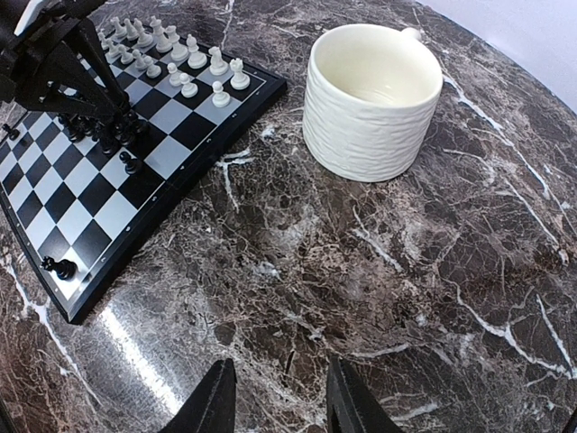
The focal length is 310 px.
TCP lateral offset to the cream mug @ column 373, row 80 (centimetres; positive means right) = 7
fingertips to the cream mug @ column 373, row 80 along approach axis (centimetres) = 19
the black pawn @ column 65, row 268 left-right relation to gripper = left
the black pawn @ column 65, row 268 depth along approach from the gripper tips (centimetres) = 10
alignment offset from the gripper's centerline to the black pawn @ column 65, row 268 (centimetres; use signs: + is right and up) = (-17, -4)
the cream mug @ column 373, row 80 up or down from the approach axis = up
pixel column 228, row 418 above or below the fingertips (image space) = below
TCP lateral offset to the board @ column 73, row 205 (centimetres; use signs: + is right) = -18
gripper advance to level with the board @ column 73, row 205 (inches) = 6
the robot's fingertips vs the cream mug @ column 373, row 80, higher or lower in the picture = lower
